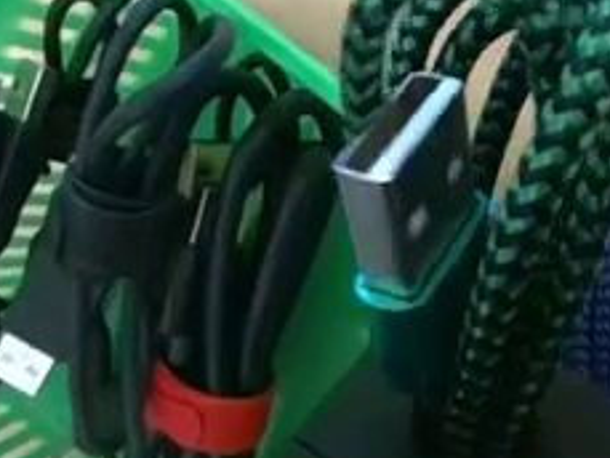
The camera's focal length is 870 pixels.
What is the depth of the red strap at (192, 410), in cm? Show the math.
True size ≈ 2.6 cm
Opposite edges: (146, 398), (265, 431)
Size in pixels = √((265 - 146)² + (431 - 398)²) = 123 px
Distance = focal length · true size / size in pixels = 870 · 2.6 / 123 = 18.4 cm
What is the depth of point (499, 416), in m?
0.083
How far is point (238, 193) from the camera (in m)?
0.166
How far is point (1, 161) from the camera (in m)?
0.179
